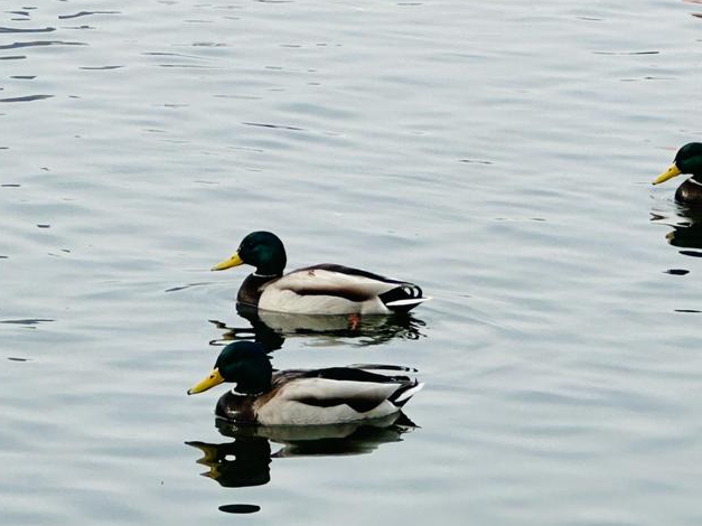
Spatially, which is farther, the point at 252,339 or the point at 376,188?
the point at 376,188

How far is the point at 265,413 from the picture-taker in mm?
13069

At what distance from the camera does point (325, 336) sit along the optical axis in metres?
15.3

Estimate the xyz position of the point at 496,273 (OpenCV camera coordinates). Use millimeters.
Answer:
(1269, 93, 16494)

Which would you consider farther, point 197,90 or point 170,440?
point 197,90

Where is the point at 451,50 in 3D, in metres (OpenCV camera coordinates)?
(1.38, -2.91, 25.94)

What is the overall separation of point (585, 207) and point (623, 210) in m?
0.42

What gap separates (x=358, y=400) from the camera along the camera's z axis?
42.7ft

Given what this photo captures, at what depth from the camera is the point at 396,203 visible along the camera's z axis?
1880 cm

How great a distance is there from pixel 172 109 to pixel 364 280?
7634 mm

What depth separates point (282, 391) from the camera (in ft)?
43.1

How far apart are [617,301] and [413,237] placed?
8.37ft

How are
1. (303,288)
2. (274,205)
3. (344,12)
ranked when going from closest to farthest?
(303,288)
(274,205)
(344,12)

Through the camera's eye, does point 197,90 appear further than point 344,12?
No

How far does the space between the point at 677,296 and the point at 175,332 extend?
4.37 metres

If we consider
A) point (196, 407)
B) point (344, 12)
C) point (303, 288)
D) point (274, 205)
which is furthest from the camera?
point (344, 12)

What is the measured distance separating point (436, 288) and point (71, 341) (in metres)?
3.32

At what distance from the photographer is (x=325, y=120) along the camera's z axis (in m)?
22.1

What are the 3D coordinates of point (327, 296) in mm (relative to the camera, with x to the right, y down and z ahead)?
(-194, 273, 15625)

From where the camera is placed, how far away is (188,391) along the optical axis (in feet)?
43.5

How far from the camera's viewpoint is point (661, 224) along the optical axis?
19.0m

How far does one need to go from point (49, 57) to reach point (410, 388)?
1304 centimetres

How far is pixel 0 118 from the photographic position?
2179 cm
